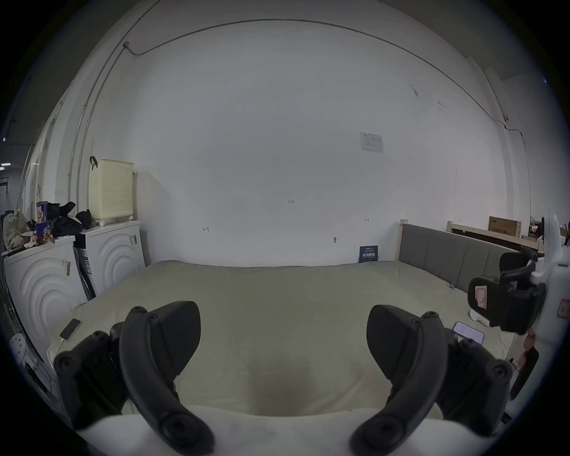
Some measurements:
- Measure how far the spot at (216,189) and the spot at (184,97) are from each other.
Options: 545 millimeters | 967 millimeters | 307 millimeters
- 967 millimeters
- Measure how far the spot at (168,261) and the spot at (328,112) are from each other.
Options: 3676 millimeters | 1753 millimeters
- 1753 millimeters
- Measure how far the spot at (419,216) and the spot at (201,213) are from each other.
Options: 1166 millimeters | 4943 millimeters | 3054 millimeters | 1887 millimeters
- 1887 millimeters
